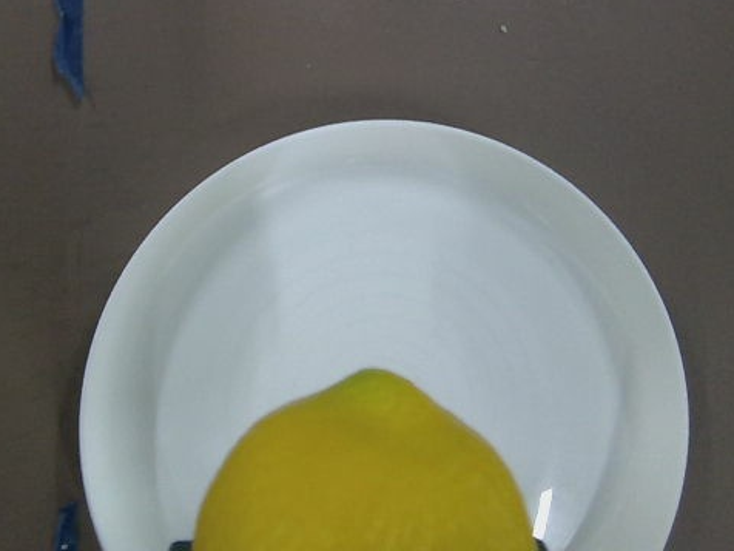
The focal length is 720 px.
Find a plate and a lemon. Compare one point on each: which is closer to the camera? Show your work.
Plate: at (383, 258), depth ~ 23.3 cm
Lemon: at (366, 466), depth ~ 16.5 cm
Depths: 16.5 < 23.3
Answer: lemon
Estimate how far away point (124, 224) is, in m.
0.231
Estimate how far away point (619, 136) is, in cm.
24.6
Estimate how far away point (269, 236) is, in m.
0.229
